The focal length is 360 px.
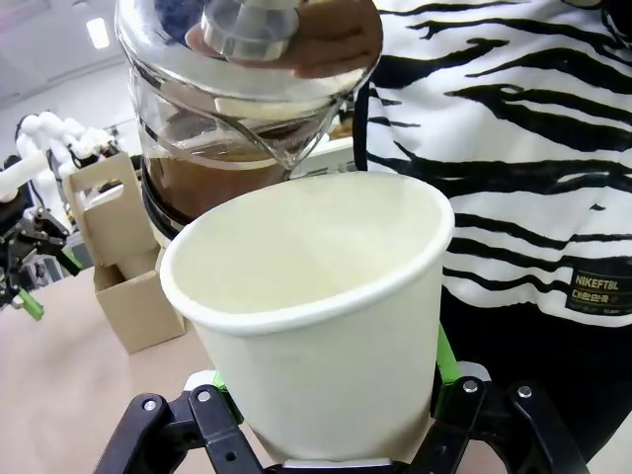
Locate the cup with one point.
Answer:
(316,326)

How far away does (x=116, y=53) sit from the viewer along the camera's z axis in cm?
453.2

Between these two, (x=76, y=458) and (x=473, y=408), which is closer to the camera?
(x=473, y=408)

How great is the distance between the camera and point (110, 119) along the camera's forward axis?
5.10 m

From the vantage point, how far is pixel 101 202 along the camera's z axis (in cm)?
39.6

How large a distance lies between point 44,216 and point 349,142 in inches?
56.54

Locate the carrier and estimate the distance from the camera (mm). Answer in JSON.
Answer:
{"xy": [118, 262], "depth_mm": 437}

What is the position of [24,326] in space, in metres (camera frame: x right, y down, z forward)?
(-0.540, 0.152, 0.498)

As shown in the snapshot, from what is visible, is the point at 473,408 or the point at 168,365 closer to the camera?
the point at 473,408

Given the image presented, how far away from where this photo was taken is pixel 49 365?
0.38 m

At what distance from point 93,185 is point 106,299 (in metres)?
0.14

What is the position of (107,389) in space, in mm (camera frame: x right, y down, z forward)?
(-230, 161, 329)

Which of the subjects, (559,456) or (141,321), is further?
(141,321)

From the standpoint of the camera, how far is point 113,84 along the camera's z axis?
496.8cm

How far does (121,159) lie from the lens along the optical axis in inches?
15.66

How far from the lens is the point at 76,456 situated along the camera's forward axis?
239mm

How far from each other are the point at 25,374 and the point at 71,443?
20.0 cm

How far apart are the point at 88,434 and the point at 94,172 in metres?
0.30

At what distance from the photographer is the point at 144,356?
14.92 inches
